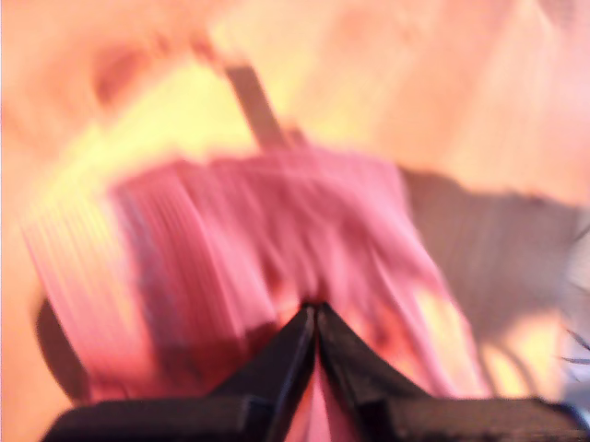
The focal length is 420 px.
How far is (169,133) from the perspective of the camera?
17.9cm

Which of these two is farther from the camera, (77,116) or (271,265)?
(77,116)

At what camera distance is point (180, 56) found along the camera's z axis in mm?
198

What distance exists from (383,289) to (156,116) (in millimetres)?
121

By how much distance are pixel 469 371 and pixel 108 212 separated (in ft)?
0.508

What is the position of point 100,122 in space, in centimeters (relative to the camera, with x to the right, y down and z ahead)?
(-8.4, -4.4, 17.2)

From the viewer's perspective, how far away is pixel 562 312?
205 millimetres

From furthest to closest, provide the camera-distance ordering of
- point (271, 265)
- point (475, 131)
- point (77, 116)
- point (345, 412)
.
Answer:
point (475, 131) → point (77, 116) → point (271, 265) → point (345, 412)

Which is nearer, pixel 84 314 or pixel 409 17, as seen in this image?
pixel 84 314

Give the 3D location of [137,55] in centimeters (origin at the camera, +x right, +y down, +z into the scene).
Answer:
(-7.6, -7.9, 19.1)

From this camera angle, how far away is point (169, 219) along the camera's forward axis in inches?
3.84

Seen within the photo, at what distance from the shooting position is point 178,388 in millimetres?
97

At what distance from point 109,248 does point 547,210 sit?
8.77 inches

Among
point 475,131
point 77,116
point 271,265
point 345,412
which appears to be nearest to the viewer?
point 345,412

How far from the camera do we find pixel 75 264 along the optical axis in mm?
93

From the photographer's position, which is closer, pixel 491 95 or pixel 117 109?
pixel 117 109

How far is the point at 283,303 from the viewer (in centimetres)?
11.5

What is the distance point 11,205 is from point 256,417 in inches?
5.41

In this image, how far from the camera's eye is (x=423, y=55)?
0.250 metres

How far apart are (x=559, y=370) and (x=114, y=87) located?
0.770ft

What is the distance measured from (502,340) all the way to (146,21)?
22.2cm

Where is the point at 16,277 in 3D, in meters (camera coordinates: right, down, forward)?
(-0.098, 0.016, 0.141)

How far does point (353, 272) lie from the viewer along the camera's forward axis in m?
0.134
